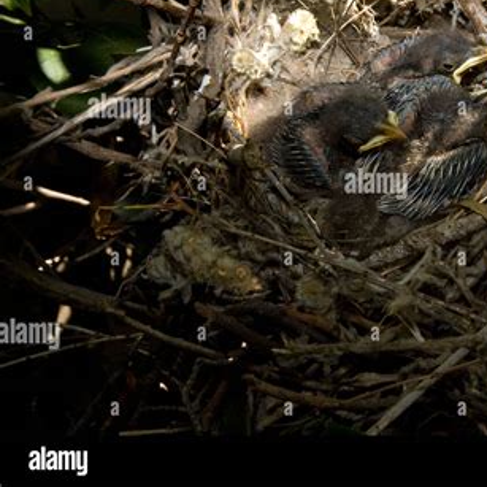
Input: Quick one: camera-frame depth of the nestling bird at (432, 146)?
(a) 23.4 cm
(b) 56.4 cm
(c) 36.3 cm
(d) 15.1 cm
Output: (b) 56.4 cm
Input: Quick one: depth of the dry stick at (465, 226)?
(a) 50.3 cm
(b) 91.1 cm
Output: (a) 50.3 cm
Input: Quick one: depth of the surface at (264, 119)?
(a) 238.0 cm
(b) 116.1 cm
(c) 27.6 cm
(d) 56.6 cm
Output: (d) 56.6 cm
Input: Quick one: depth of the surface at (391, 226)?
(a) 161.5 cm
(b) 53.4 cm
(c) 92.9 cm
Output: (b) 53.4 cm
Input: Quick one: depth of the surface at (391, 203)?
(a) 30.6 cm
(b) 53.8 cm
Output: (b) 53.8 cm
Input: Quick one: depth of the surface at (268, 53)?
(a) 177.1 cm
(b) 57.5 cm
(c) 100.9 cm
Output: (b) 57.5 cm
